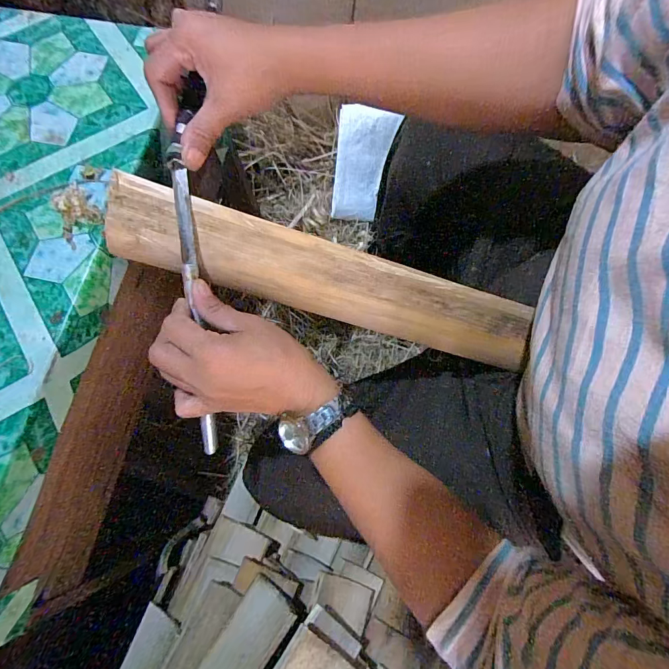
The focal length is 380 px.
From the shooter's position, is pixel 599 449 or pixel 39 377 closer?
pixel 599 449

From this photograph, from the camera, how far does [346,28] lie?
28.8cm

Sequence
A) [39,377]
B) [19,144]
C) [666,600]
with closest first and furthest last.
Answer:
[666,600] < [39,377] < [19,144]

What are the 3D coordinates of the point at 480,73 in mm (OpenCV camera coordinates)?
(114, -203, 295)

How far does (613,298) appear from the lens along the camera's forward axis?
0.22 m

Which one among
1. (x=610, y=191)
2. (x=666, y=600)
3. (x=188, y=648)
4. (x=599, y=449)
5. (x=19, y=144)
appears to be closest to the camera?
(x=666, y=600)

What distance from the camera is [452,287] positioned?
337mm

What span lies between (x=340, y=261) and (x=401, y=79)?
0.490 feet

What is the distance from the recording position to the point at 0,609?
281 mm

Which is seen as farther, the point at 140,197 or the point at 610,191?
the point at 140,197

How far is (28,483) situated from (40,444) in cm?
2.7

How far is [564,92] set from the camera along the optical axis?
0.28m

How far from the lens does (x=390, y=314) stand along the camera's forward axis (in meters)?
0.34

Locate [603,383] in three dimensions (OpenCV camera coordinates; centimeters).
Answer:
(14.9, 2.7, 21.0)

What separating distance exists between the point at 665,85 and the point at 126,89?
0.42 m

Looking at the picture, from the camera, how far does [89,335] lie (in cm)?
31.2

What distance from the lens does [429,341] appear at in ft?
1.18

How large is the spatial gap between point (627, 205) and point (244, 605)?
0.49 meters

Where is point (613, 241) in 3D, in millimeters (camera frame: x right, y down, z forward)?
(163, -54, 222)

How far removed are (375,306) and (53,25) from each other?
1.414 feet

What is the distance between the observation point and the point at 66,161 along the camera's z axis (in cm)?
33.4

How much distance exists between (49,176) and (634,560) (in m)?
0.48

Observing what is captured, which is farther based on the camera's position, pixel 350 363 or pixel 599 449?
pixel 350 363
